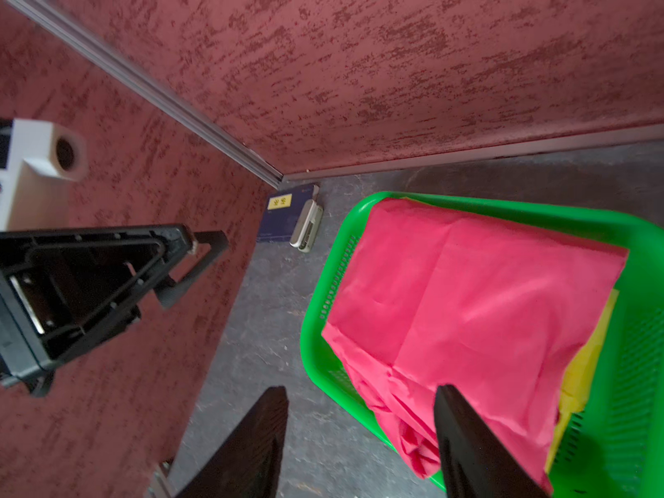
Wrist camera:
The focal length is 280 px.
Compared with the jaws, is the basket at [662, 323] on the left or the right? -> right
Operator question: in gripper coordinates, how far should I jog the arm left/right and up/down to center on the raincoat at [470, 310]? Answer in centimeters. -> right 10 centimeters; down 8 centimeters
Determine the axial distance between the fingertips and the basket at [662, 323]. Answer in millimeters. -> 109 millimeters
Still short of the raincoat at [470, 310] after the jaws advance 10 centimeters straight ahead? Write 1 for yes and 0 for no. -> 1
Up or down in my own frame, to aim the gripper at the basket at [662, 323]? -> down
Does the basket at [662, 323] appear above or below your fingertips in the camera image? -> above
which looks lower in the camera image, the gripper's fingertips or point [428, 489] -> point [428, 489]
